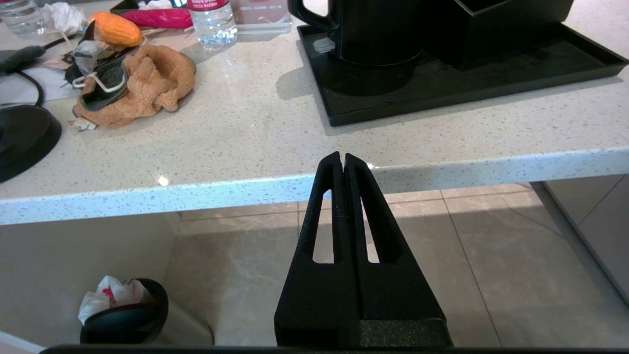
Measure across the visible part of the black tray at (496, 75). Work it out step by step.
Physical size ≈ 35.8 cm
Edges: (314, 75), (614, 75)
Apparent size = 614 - 314 = 300 px
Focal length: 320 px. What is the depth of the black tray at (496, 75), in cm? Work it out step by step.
Depth = focal length · physical size / apparent size = 320 · 35.8 / 300 = 38.2 cm
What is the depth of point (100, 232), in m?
0.891
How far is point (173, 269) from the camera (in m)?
1.227
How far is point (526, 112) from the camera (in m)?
0.346
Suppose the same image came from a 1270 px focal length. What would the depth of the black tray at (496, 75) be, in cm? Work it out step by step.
Depth = focal length · physical size / apparent size = 1270 · 35.8 / 300 = 151.6 cm
